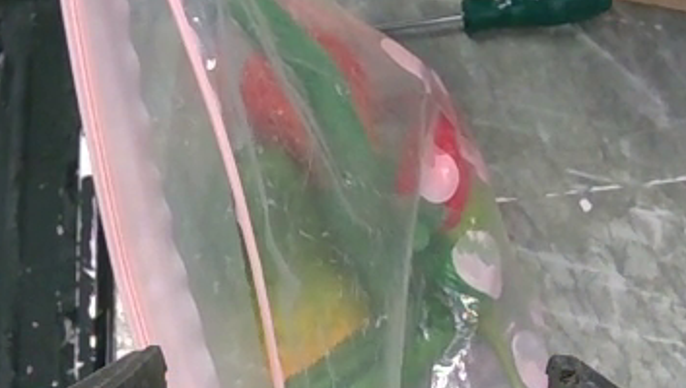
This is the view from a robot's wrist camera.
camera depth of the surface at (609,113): 0.48 m
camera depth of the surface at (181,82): 0.16 m
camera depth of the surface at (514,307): 0.42 m
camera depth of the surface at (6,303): 0.44 m
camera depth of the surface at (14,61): 0.51 m
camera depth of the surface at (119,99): 0.15 m
